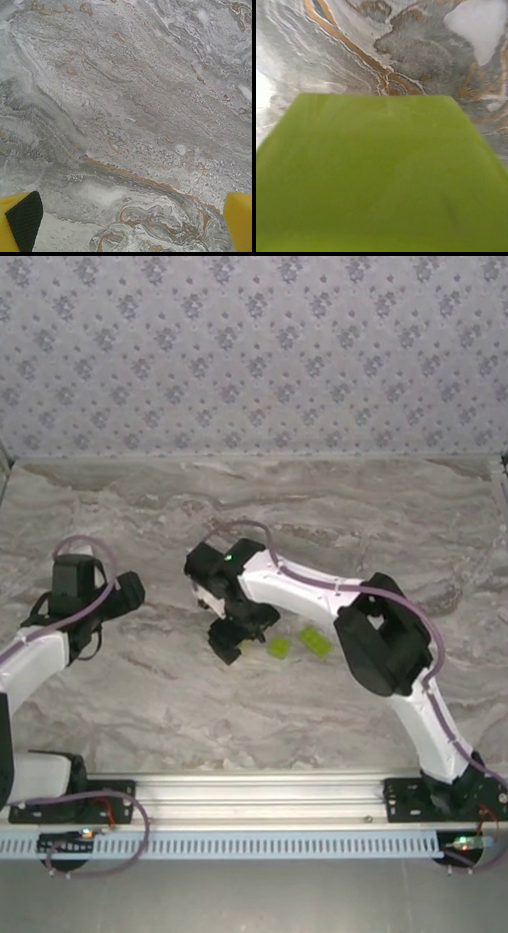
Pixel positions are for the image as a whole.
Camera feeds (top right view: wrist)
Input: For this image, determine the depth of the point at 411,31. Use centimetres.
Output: About 9 centimetres from the camera.
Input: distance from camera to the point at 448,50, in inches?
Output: 4 inches from the camera.
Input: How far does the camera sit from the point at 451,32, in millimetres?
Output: About 88 millimetres.
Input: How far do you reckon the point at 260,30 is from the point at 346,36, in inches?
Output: About 1 inch.
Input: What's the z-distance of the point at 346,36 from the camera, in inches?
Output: Around 3 inches.
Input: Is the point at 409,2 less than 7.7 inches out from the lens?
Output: Yes
